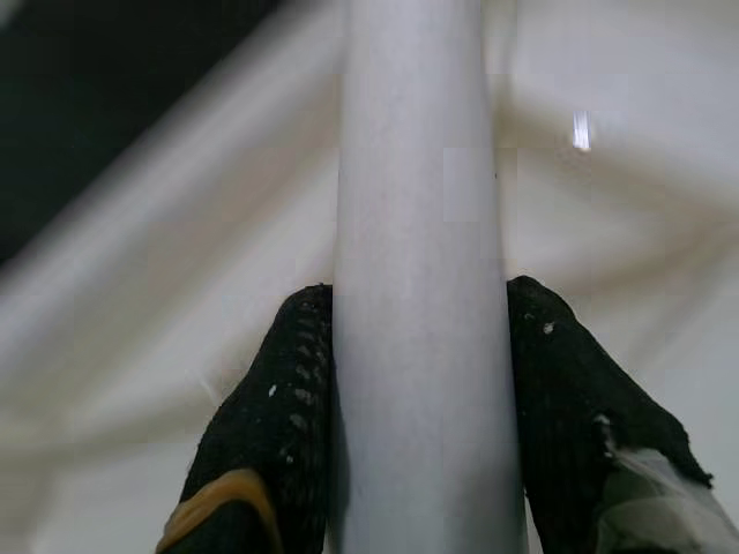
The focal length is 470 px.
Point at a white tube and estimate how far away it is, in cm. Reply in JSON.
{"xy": [430, 484], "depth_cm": 6.4}
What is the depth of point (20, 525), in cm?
17.7
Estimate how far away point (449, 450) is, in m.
0.07
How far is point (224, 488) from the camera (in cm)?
5.5
